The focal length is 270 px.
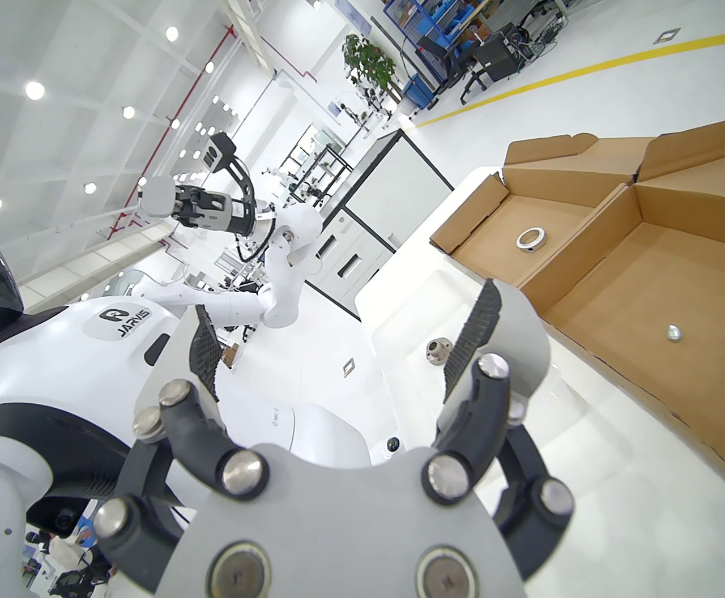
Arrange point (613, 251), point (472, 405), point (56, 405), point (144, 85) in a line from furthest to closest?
1. point (144, 85)
2. point (613, 251)
3. point (56, 405)
4. point (472, 405)

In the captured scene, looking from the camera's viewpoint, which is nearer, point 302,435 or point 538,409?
point 538,409

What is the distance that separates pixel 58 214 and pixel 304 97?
15.637ft

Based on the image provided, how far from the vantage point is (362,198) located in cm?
108.3

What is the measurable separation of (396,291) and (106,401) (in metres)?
0.668

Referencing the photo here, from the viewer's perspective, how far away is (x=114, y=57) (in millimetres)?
3330

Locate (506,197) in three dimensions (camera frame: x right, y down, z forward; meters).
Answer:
(0.377, -0.221, 0.635)

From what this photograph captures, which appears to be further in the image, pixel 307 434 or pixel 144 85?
pixel 144 85

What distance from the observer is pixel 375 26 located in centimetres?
375.2

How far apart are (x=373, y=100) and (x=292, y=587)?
18.627ft

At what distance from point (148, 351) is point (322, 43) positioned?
646.1 centimetres

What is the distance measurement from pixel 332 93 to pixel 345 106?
0.390 meters

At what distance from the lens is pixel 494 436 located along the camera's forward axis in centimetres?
6.1

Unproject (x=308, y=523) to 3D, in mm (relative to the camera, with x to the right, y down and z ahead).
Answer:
(-8, 45, 51)

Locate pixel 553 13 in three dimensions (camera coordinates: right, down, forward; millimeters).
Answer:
(2389, -3232, 2774)

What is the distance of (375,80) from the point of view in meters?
3.797

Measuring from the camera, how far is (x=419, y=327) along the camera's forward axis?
0.582 metres

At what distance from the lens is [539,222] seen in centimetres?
51.2

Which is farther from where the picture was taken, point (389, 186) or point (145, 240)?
point (145, 240)

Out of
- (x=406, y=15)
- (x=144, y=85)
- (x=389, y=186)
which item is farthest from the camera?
(x=144, y=85)

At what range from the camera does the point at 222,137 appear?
0.417 meters

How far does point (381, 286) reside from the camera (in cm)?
91.3

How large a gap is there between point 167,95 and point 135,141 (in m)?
0.984
